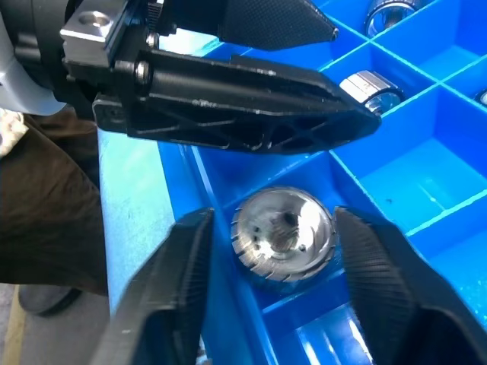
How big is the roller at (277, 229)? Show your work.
True span ≈ 4.0 cm
Endpoints: (251, 196), (315, 275)
Apparent span = √((315 - 251)² + (275 - 196)²) = 102 px
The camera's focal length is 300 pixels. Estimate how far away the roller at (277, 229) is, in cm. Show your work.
Depth = focal length × true span / apparent span = 300 × 4.0 / 102 = 11.8 cm
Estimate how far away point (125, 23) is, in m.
0.083
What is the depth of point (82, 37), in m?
0.073
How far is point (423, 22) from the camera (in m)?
0.164
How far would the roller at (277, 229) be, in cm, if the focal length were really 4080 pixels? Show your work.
Depth = focal length × true span / apparent span = 4080 × 4.0 / 102 = 160.0 cm
